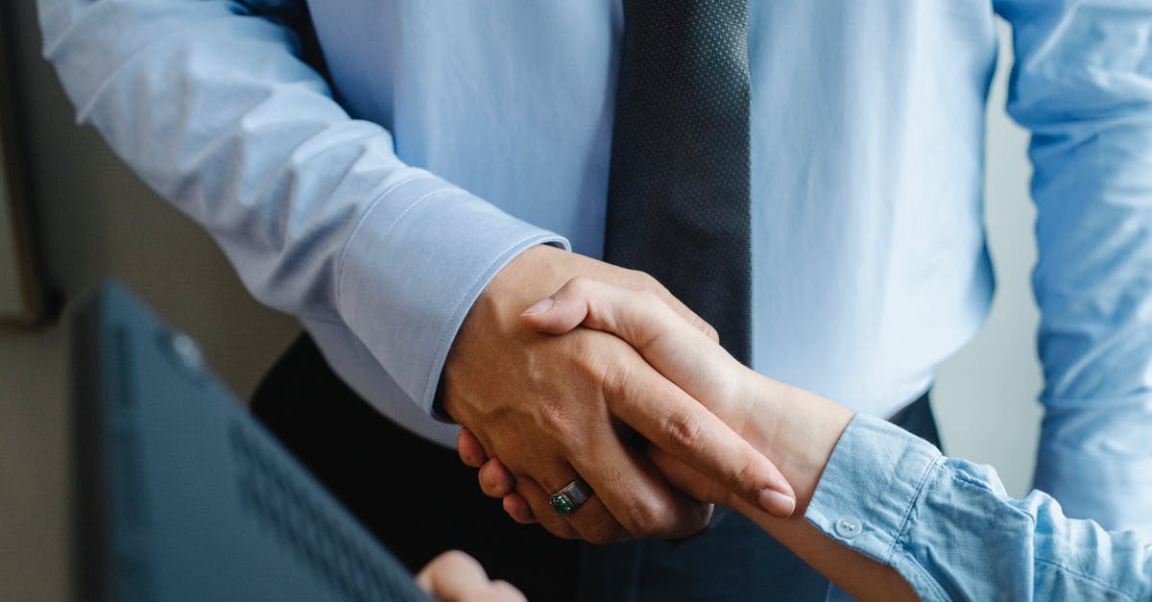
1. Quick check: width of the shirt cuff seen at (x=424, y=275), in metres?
0.08 metres.
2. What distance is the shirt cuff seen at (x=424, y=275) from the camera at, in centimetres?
67 centimetres.
